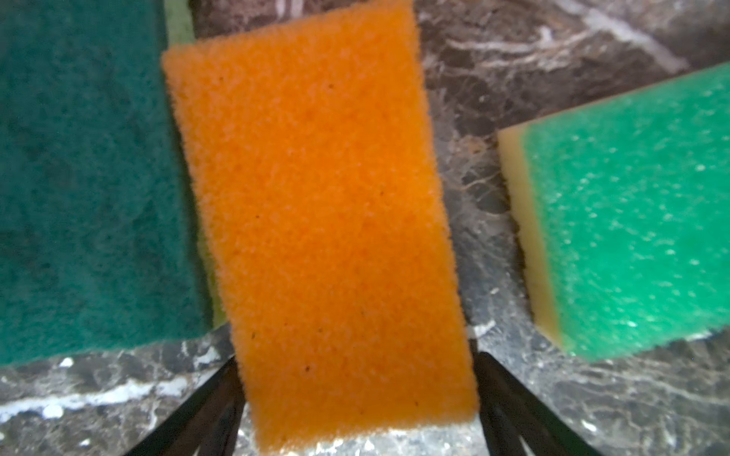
[request] How far off is the dark marble tabletop near (572, 59) from whoever took this picture in cm? Format: JSON
[reply] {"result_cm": 8.7}
[request] distance from camera to the light green sponge near (632, 220) in cm? Format: JSON
[reply] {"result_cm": 7.1}
[request] How far back from the lens is point (82, 311) in cm? Format: JSON
[reply] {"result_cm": 7.7}
[request] How far from the camera would you say point (330, 367) is in cm? Format: JSON
[reply] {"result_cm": 7.8}
[request] What's the depth to point (459, 285) in cm? Format: JSON
[reply] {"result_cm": 9.4}
[request] Depth of the flat rectangular orange foam sponge near (316, 220) from the viewer in cm? Format: JSON
[reply] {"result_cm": 7.4}
[request] Please compute the straight-line distance between the light green sponge near (632, 220) and the flat rectangular orange foam sponge near (316, 220). Answer in cm. Format: JSON
[reply] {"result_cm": 8.9}
[request] Give me the depth of the dark green scouring sponge near (90, 178). Answer in cm. Format: JSON
[reply] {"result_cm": 7.3}
